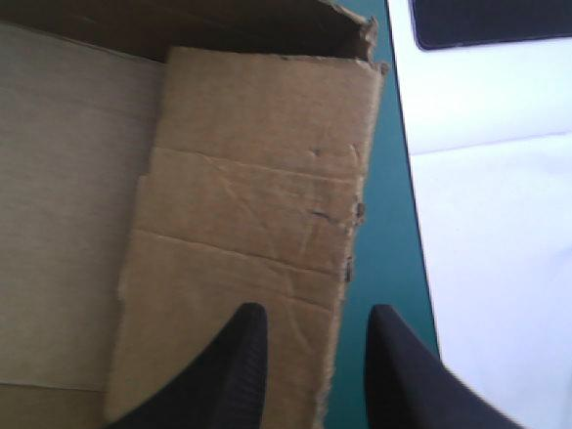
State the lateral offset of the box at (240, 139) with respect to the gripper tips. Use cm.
3.3 cm to the left
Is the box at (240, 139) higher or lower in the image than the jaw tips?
higher
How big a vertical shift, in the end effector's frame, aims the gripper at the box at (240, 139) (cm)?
2.9 cm up
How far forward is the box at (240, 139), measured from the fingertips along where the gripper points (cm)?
10.4 cm
